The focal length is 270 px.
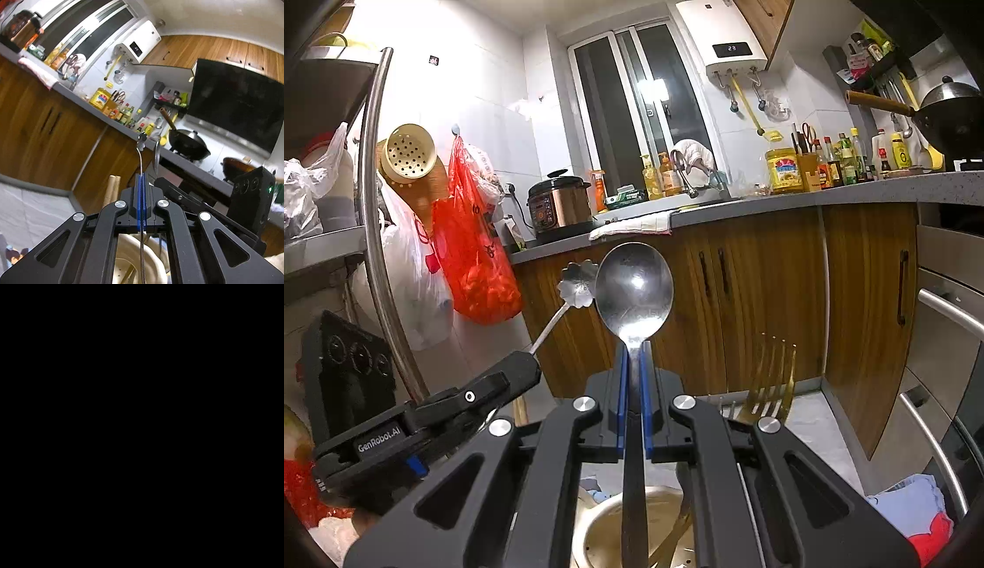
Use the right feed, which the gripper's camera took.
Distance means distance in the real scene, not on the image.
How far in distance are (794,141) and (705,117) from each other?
596mm

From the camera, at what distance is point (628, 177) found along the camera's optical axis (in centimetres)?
151.6

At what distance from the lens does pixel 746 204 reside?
756 millimetres

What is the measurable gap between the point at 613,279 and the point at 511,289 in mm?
807

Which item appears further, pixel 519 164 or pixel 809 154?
pixel 519 164

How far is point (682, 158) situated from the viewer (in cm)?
107.2

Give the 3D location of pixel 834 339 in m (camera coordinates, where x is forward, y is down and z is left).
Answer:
(0.732, 0.186, -0.711)

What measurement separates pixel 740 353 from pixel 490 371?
3.078 ft

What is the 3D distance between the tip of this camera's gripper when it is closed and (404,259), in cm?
58.0

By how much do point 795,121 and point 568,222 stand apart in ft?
4.29

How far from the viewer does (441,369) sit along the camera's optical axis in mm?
667

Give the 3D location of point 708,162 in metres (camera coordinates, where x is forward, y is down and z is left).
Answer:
(1.117, -0.572, -0.361)

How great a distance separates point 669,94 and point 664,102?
56mm

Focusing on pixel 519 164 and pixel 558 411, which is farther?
pixel 519 164

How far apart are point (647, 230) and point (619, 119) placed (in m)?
1.07

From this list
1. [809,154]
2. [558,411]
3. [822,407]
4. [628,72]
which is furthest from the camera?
[628,72]

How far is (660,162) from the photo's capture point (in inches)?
56.87

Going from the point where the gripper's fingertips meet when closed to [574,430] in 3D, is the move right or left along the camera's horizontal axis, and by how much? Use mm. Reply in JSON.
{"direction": "left", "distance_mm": 17}

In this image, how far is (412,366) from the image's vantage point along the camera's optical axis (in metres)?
0.31

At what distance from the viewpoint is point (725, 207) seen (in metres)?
0.77

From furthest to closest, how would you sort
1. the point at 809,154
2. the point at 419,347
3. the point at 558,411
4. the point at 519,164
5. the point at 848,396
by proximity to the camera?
the point at 519,164 > the point at 809,154 > the point at 848,396 > the point at 419,347 > the point at 558,411

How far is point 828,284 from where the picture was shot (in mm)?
749

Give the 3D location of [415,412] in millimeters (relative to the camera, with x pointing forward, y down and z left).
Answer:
(77, 53, 90)

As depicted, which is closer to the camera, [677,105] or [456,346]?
[456,346]

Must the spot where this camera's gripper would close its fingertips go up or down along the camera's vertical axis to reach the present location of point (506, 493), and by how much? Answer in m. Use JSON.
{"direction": "down", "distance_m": 0.018}

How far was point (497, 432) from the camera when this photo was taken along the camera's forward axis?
0.06 metres

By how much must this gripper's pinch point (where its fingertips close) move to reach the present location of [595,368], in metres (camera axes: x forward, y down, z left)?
(0.952, 0.302, 0.151)
